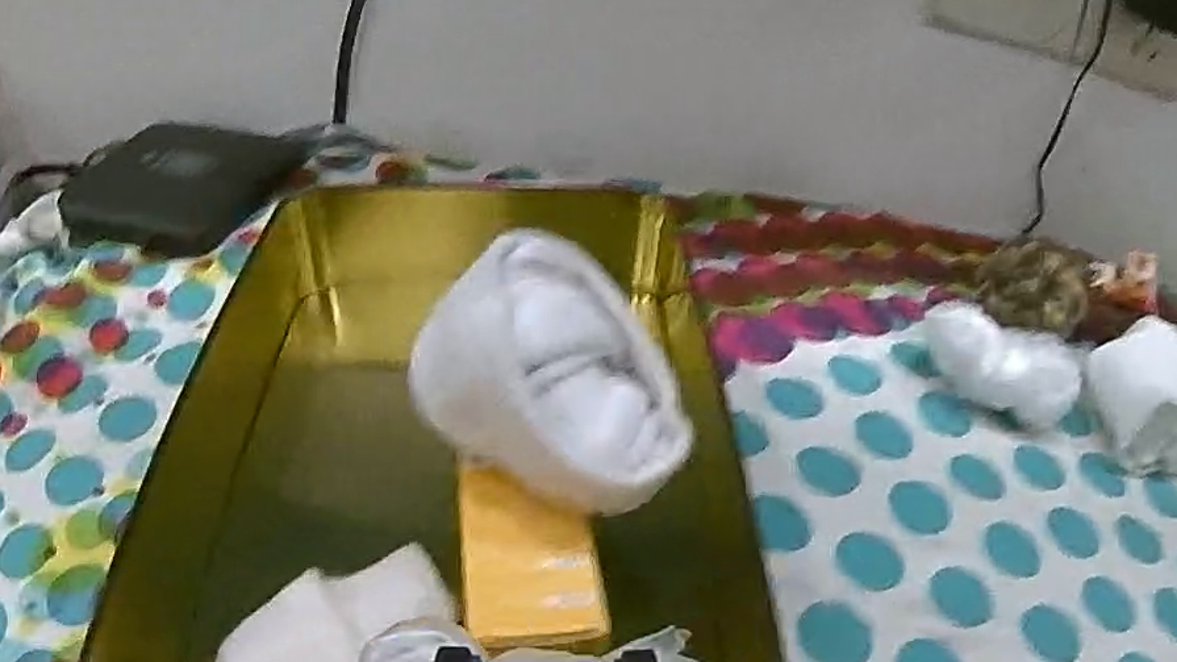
<question>If this photo were turned upside down, would the orange card at (531,581) show up to the left or right of the white wad?
Options: left | right</question>
<answer>left</answer>
<question>Which side of the white wad, right or left, should a spoon go if it must sit between the white wad and the orange card at (531,581) in the picture?
Options: right | left</question>
<answer>right</answer>
<question>In top-left-origin pixel coordinates, would checking whether the y of the white wad is below the y of the rolled white sock at (551,377) numerically return true?
Options: yes | no</question>
<answer>no</answer>
